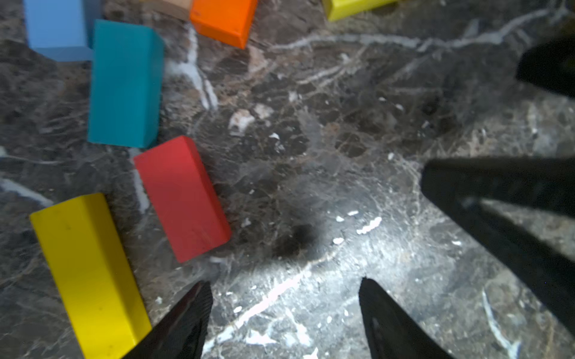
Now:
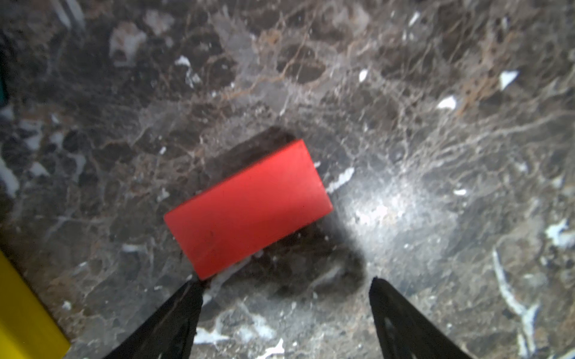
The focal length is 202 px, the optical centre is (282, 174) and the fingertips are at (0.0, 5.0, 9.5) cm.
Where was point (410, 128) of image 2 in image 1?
[421, 193]
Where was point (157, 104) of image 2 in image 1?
[253, 161]
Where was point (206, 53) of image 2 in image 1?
[290, 132]
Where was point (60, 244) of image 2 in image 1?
[166, 251]
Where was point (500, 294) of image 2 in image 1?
[490, 328]
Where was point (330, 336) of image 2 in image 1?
[355, 349]
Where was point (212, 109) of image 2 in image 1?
[289, 167]
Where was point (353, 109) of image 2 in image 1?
[383, 177]
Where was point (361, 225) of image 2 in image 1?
[384, 260]
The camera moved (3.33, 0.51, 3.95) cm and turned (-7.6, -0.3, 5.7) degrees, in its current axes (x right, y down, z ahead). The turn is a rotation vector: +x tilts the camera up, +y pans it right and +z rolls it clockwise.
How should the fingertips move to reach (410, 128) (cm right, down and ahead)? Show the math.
Match in image 1: (421, 193)
Lens distortion: small, but non-square pixels can throw off triangulation
Depth ≈ 9.1 cm
Right of the camera ≈ 5.8 cm
Down from the camera ≈ -1.9 cm
From the fingertips = (right, down, depth) - fingertips = (5.8, -1.9, 9.1) - (0.0, 5.0, 9.5) = (5.8, -6.9, -0.4) cm
Between the fingers? no
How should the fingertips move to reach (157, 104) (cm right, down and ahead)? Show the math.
Match in image 1: (253, 161)
Lens distortion: small
With the camera's turn undone = (253, 161) rotated by (7.6, 0.3, -5.7) degrees = (251, 137)
Parallax in x = 251 - 157 = 94 px
Pixels from centre = 251 - 282 = -31 px
Depth = (focal length * move right - pixels from centre * move ahead) / parallax = (202 * 3.33 - (-31) * 3.95) / 94 = (672.66 - (-122.45)) / 94 = 795.11 / 94 = 8.5 cm
Right of the camera ≈ -5.2 cm
Down from the camera ≈ -2.7 cm
From the fingertips = (right, down, depth) - fingertips = (-5.2, -2.7, 8.5) - (0.0, 5.0, 9.5) = (-5.2, -7.7, -1.0) cm
Between the fingers? no
